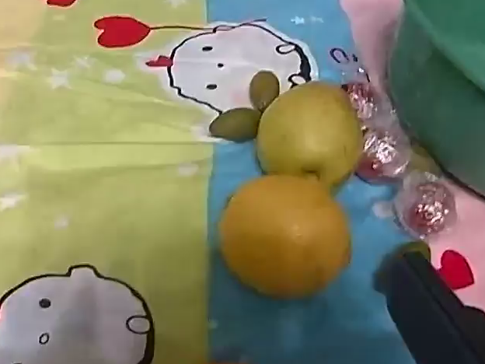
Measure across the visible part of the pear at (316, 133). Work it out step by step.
True size ≈ 5.3 cm
Opposite edges: (260, 119), (363, 145)
Apparent size = √((363 - 260)² + (145 - 119)²) = 106 px
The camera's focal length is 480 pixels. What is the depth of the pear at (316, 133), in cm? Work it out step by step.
Distance from the camera = focal length · true size / apparent size = 480 · 5.3 / 106 = 24.0 cm
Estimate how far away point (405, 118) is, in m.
0.272
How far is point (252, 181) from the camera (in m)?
0.202
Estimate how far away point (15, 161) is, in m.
0.245
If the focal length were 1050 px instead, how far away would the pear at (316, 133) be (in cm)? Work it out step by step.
Distance from the camera = focal length · true size / apparent size = 1050 · 5.3 / 106 = 52.5 cm
